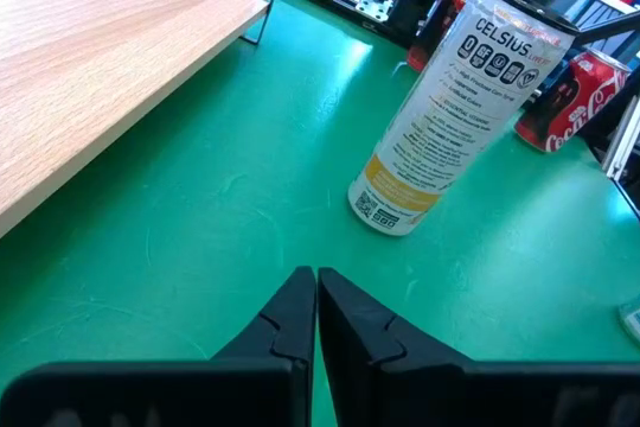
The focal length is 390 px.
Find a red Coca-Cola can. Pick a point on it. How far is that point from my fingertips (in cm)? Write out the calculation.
Where the fingertips would meet: at (315, 284), depth ≈ 11.0 cm
Red Coca-Cola can: at (588, 84), depth ≈ 45.6 cm
Forward = object depth − fingertip depth = 45.6 − 11.0 = 34.6 cm
Right of the fingertips ≈ 36.0 cm
Down from the fingertips ≈ -17.8 cm
Total distance = √(forward² + right² + down²) = √(34.6² + 36.0² + (-17.8)²) = 53.0 cm
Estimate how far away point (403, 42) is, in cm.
64.8
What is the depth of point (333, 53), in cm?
52.1
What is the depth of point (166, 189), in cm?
25.1
